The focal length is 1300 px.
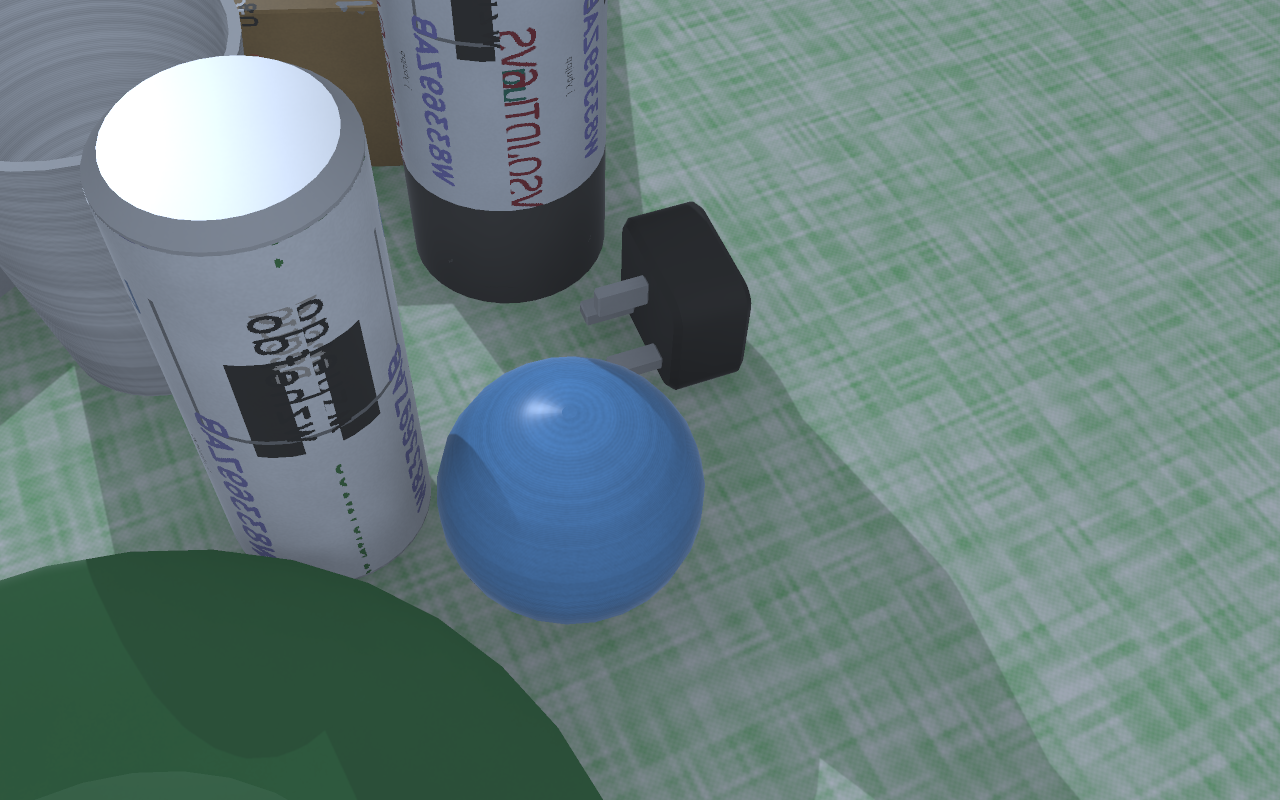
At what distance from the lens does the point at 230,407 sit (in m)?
0.272

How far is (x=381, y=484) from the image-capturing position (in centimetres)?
31.2

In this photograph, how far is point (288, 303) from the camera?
249mm

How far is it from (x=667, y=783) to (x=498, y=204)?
16.1 centimetres

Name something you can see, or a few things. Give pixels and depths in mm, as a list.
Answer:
- plug (677, 298): 351 mm

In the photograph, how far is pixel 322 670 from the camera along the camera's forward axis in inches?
12.21

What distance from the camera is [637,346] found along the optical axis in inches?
15.31

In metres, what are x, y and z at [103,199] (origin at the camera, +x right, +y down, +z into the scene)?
(-0.097, -0.036, 0.237)

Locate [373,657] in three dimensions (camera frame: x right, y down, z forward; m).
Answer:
(-0.063, 0.061, 0.309)

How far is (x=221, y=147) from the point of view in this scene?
0.243 metres

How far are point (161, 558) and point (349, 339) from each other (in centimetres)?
9.1

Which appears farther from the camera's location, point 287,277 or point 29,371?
point 29,371

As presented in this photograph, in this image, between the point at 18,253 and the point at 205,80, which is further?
the point at 18,253

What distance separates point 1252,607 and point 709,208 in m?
0.198

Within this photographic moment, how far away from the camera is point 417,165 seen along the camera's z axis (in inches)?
14.34

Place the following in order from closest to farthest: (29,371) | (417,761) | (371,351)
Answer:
(371,351), (417,761), (29,371)

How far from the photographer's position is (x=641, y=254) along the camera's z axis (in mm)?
362

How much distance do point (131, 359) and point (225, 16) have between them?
97 millimetres
